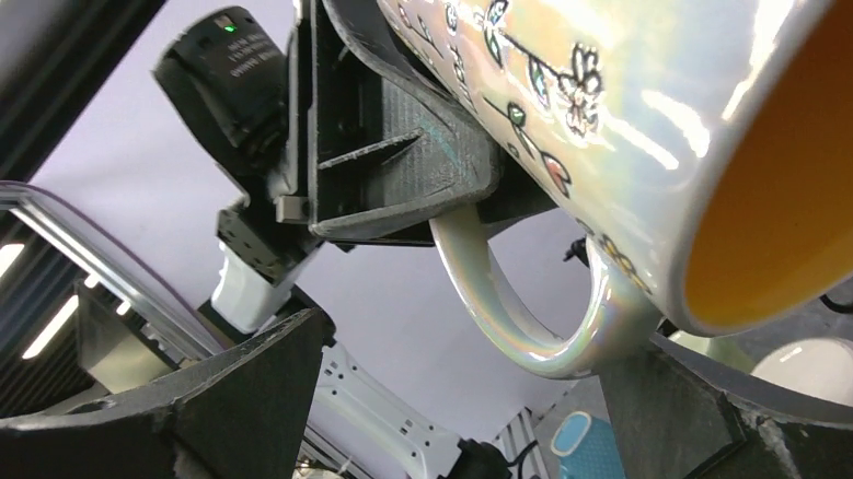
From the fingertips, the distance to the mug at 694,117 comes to 0.112 m.
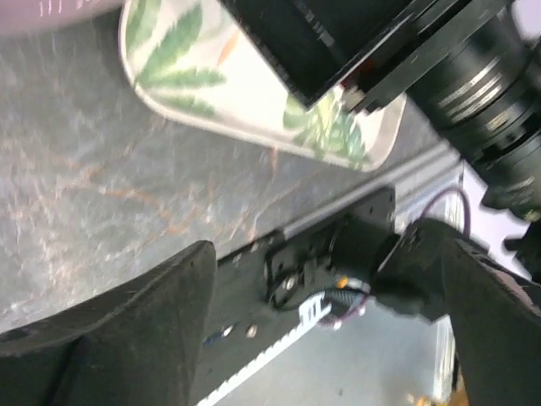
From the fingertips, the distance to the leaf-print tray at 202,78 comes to 0.199 m.
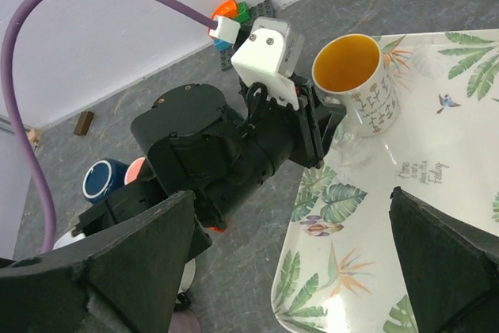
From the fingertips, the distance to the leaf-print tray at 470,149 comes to 0.357 m.
